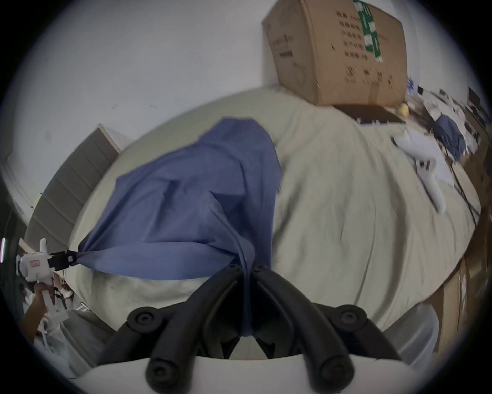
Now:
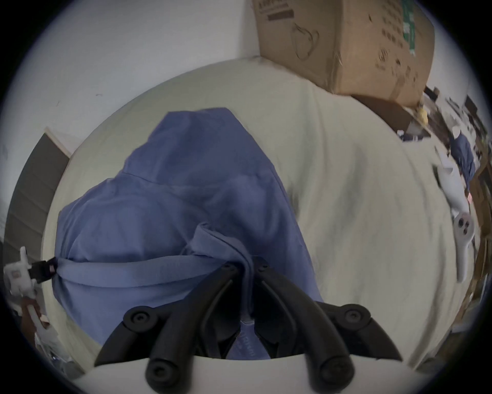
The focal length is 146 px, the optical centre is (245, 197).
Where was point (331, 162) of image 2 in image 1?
[297, 134]
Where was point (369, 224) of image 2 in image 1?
[312, 153]
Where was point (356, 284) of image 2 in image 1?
[302, 172]
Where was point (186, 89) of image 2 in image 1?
[225, 107]
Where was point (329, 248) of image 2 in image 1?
[286, 159]
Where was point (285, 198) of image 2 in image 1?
[268, 144]
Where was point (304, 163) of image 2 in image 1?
[282, 135]
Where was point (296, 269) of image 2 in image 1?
[268, 162]
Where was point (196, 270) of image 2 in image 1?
[226, 168]
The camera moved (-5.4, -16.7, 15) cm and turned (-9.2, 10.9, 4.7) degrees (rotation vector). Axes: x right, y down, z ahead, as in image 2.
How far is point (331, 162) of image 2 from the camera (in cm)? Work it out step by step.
Match in image 1: (297, 134)
Lens distortion: too large to triangulate
Estimated depth ≈ 15.4 cm
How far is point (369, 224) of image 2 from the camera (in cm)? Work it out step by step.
Match in image 1: (312, 153)
Lens distortion: too large to triangulate
Estimated depth ≈ 11.4 cm
